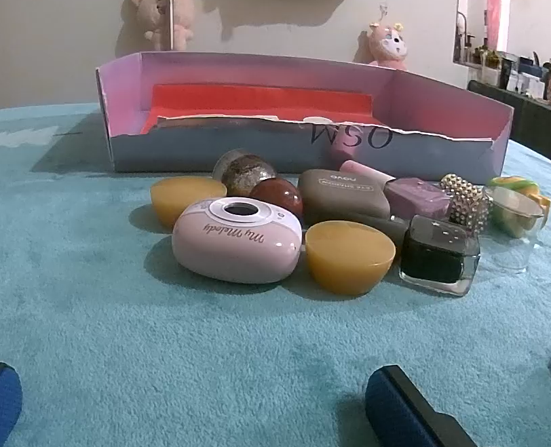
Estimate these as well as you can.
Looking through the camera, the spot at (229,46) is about 50.6in away.
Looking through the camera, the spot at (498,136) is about 12.6in away.
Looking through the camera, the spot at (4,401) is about 3.2in away.
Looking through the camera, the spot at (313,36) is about 52.4in away.
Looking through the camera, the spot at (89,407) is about 3.8in away.
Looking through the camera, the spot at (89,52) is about 46.6in away.
